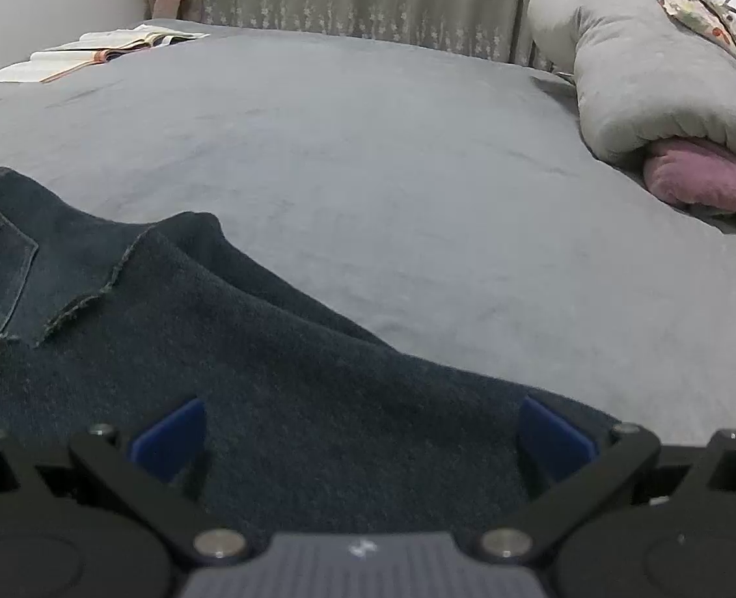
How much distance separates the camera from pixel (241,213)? It's about 34.8 centimeters away.
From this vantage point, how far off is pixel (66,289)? Around 21.1 centimeters.
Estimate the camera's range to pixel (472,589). About 4.9 centimeters from the camera.
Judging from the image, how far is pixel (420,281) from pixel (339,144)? Around 25.3 centimeters.
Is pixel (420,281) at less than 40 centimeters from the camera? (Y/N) Y
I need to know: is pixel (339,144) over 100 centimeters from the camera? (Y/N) N
